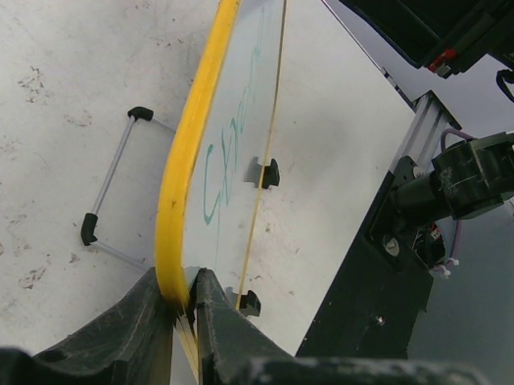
finger-to-board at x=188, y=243 gap (cm)	3.7
